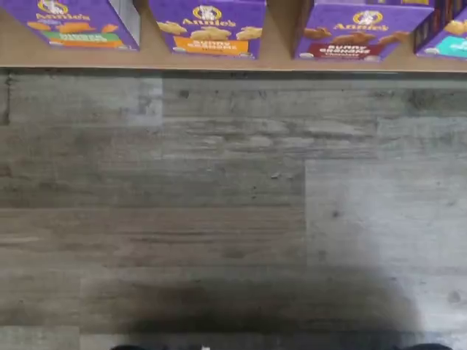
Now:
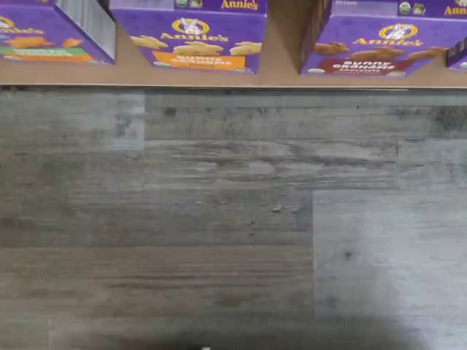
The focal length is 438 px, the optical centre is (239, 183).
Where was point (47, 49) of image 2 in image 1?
[87, 35]
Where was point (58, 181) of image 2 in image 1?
[89, 151]
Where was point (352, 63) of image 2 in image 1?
[334, 47]
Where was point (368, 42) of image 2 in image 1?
[345, 27]
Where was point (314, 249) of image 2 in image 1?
[306, 209]
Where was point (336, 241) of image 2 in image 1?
[324, 203]
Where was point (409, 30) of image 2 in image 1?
[376, 17]
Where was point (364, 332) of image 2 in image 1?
[349, 280]
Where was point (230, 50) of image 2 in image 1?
[237, 35]
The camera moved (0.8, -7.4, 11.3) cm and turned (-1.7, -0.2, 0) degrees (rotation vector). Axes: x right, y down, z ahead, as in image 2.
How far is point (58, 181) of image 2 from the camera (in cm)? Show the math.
Match in image 1: (89, 151)
Lens distortion: small
Corrected for the turn = (89, 151) rotated by (1.7, 0.2, 0) degrees = (90, 138)
Shift in y = 138 − 181 = -43 px
Pixels from centre = 138 − 183 = -45 px
Depth = (focal length × move down − pixels from centre × move ahead) ÷ shift = (438 × (-7.4) − (-45) × 11.3) ÷ (-43) = (-3241.2 − (-508.5)) ÷ (-43) = -2732.7 ÷ (-43) = 63.6 cm
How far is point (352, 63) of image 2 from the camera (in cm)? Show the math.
Match in image 1: (334, 47)
Lens distortion: small
Corrected for the turn = (334, 47) rotated by (1.7, 0.2, 0) degrees = (337, 33)
Shift in y = 33 − 63 = -30 px
Pixels from centre = 33 − 183 = -150 px
Depth = (focal length × move down − pixels from centre × move ahead) ÷ shift = (438 × (-7.4) − (-150) × 11.3) ÷ (-30) = (-3241.2 − (-1695)) ÷ (-30) = -1546.2 ÷ (-30) = 51.5 cm
